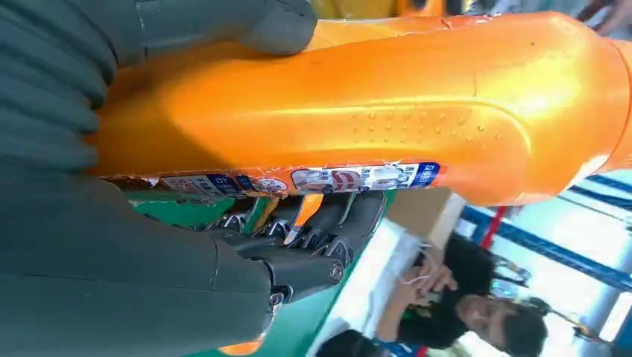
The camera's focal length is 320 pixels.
Identify whichever of the spot at pixel (445, 219) and the spot at pixel (481, 309) lies farther from the camera. -> the spot at pixel (481, 309)
What is the true 3D distance from the spot at pixel (481, 309) to the spot at pixel (408, 334)? A rough figure will do. -> 32 centimetres
Distance between the spot at pixel (388, 326) and the spot at pixel (393, 322) please
A rough figure will do. -> 3 centimetres
What's the depth of the spot at pixel (388, 326) in this frame? A rough figure will do. -> 124 centimetres
Find the depth of the spot at pixel (470, 257). A rough figure will do. -> 136 centimetres
